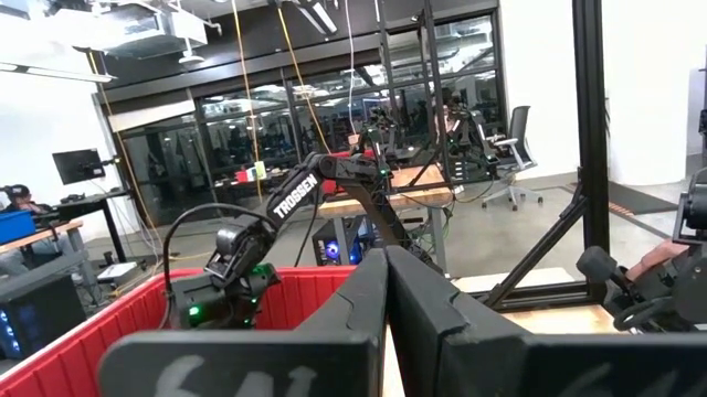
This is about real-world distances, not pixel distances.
distance from the spot at pixel x=612, y=76 to the spot at pixel x=679, y=115 ... 0.75 metres
distance from the spot at pixel x=556, y=150 to the spot at pixel x=148, y=307 ... 4.63 metres
distance from the spot at pixel x=357, y=206 to the spot at pixel x=236, y=313 ... 1.56 metres
farther item, the spot at pixel x=612, y=76 vs the spot at pixel x=357, y=206 ... the spot at pixel x=612, y=76
depth at the spot at pixel x=160, y=185 ... 4.83 metres
